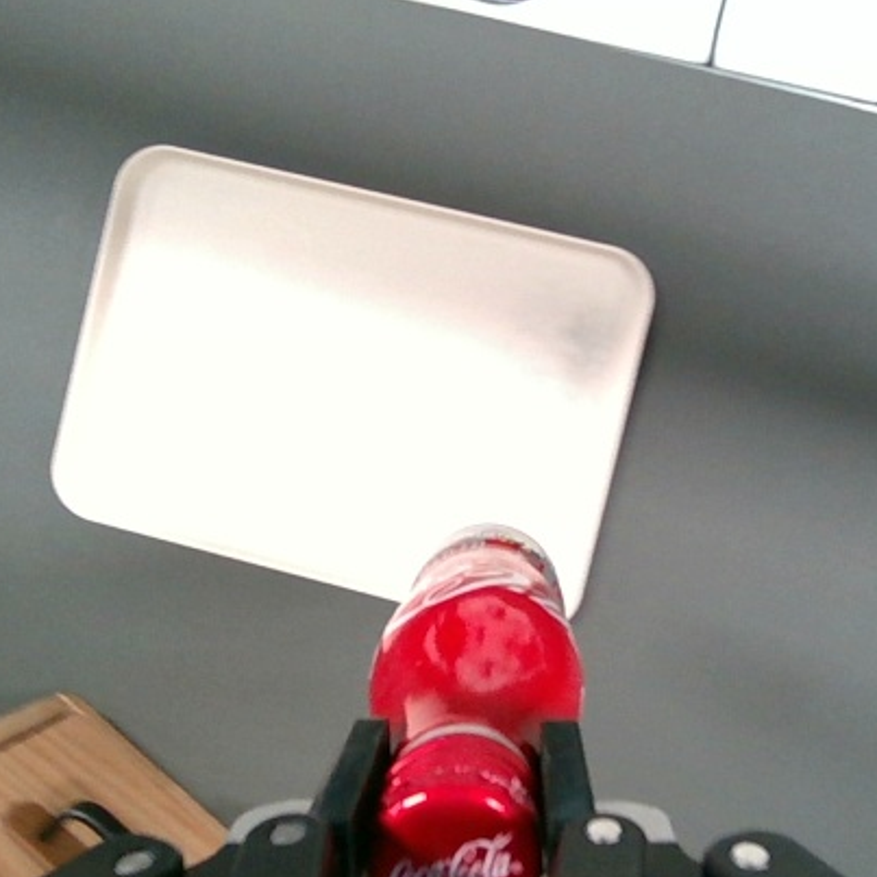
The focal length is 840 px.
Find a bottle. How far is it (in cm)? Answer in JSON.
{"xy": [473, 653], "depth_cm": 16.0}
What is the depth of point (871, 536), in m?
0.561
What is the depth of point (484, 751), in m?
0.126
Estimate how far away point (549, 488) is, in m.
0.571
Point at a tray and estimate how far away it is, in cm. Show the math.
Position in the image: (342, 368)
Edges: (81, 327), (617, 450)
Apparent size = √((617 - 81)² + (450 - 327)²) = 550 px
Physical size ≈ 38.6 cm
Distance = focal length · physical size / apparent size = 840 · 38.6 / 550 = 59.0 cm
